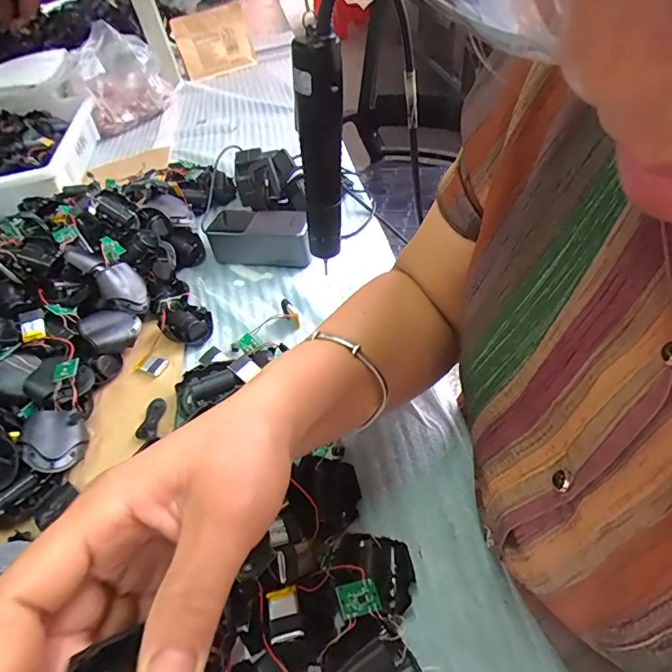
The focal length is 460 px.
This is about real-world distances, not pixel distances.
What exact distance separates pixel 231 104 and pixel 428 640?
3.234 feet

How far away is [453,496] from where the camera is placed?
360mm

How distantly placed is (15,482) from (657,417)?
46.2cm

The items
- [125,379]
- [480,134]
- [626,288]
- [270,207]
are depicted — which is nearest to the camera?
[626,288]

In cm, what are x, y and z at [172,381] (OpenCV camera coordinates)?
(-16.8, 4.7, 47.8)

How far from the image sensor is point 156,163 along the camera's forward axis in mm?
849

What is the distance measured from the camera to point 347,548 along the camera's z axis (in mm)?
325

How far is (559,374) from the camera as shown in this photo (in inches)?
8.55

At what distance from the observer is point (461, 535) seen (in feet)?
1.113

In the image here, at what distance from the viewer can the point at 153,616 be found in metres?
0.147

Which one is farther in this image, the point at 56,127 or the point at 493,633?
the point at 56,127

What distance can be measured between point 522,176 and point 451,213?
0.069m

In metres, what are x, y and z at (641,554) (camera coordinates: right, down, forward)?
(0.124, 0.089, 0.189)

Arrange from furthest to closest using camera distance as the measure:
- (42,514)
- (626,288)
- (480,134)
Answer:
(42,514) → (480,134) → (626,288)

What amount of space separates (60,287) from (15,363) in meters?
0.092

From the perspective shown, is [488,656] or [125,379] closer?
[488,656]

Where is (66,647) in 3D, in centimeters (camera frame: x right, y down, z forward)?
(-9.3, 10.7, 16.0)

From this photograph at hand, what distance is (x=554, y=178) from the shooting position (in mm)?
216

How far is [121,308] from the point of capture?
0.515 metres

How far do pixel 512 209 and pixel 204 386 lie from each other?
290 mm

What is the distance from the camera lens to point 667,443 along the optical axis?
0.175 m

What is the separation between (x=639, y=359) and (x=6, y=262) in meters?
0.622
